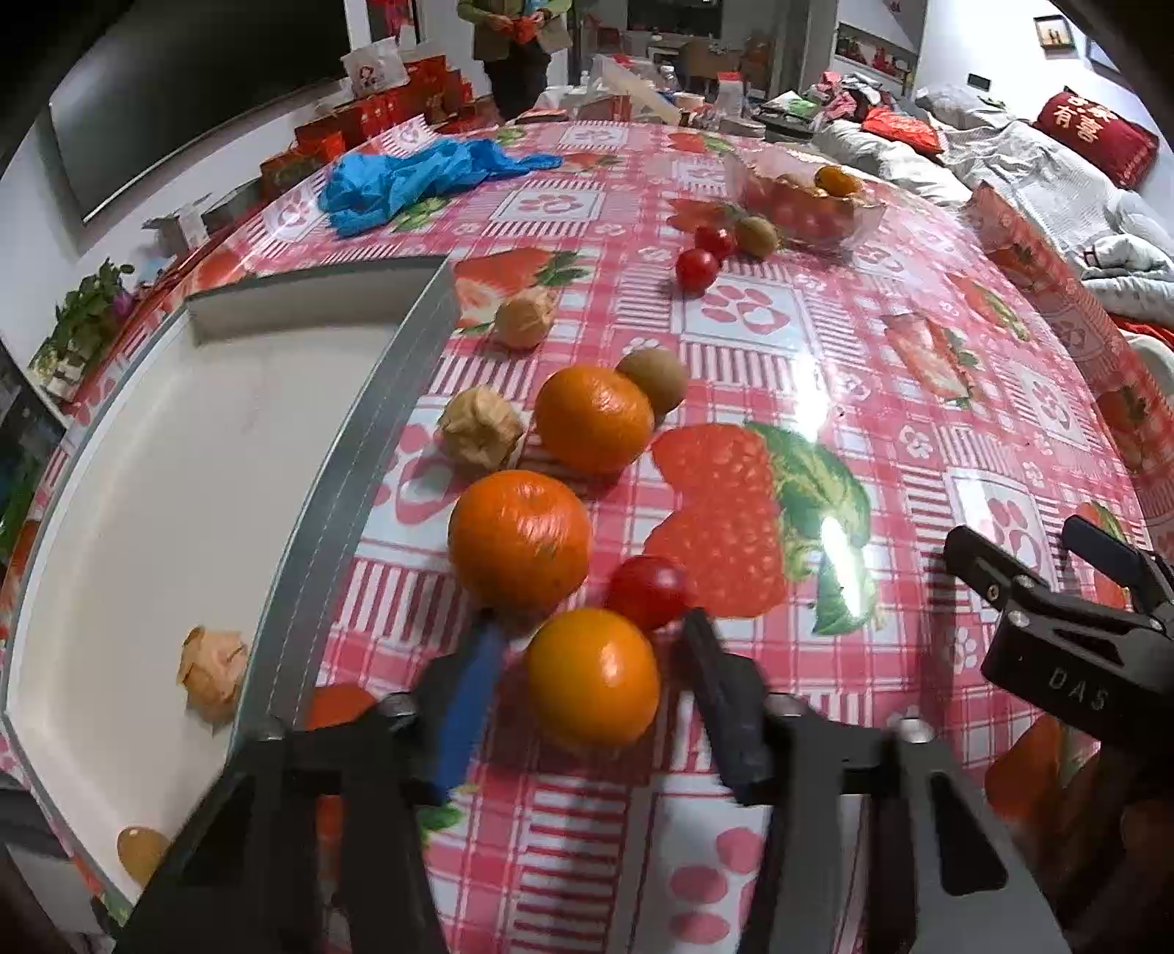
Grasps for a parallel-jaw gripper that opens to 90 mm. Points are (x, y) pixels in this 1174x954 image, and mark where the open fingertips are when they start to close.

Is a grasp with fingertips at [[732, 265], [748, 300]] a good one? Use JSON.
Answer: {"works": false, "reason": "misses"}

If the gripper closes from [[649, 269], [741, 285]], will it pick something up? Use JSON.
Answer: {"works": true}

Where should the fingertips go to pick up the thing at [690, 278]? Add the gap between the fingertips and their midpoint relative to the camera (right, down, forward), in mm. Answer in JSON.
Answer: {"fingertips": [[657, 292], [732, 271]], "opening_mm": 54, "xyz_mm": [55, -116, 213]}

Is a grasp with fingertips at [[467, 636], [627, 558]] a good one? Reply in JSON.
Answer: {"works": false, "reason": "slips"}

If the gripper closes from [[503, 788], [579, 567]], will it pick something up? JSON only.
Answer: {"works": false, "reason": "blocked"}

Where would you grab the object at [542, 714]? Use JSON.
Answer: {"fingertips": [[489, 685], [696, 685]]}

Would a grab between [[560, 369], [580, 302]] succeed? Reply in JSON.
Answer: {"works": false, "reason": "slips"}

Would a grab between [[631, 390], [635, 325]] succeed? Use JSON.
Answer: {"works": false, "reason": "misses"}

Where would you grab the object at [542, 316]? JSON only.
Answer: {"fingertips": [[494, 376], [566, 294]]}

